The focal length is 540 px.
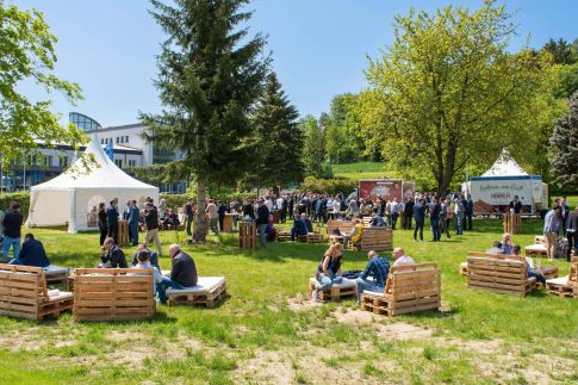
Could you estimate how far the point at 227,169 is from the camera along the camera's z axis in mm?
19974

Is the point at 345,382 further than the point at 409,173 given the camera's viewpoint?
No

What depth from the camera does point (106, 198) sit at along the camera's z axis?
86.0ft

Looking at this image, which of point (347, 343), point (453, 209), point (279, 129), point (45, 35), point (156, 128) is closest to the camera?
point (347, 343)

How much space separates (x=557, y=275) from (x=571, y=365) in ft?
19.9

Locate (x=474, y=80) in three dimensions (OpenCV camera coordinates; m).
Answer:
(10.67, -6.44, 31.01)

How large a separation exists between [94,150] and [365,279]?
19400mm

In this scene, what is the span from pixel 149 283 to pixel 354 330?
349cm

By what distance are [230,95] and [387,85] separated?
15.3 meters

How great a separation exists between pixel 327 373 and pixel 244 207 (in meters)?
13.8

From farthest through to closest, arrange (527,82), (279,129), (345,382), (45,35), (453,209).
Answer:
1. (279,129)
2. (527,82)
3. (453,209)
4. (45,35)
5. (345,382)

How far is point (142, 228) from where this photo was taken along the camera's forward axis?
81.5ft

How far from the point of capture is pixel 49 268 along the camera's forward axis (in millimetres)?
11435

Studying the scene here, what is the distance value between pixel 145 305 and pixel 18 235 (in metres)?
6.79

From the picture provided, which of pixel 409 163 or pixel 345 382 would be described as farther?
pixel 409 163

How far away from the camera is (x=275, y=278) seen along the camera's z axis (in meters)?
13.1

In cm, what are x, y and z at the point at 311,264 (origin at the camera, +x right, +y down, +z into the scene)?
(65, 205, 1558)

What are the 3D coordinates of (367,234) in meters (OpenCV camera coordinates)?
(2.65, 1.40, 18.31)

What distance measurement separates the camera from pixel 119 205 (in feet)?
87.1

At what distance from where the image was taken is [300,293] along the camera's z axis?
1153cm

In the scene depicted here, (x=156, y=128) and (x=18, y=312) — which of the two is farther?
(x=156, y=128)

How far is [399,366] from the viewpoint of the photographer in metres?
7.00

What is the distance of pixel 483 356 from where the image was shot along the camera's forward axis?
24.3 feet
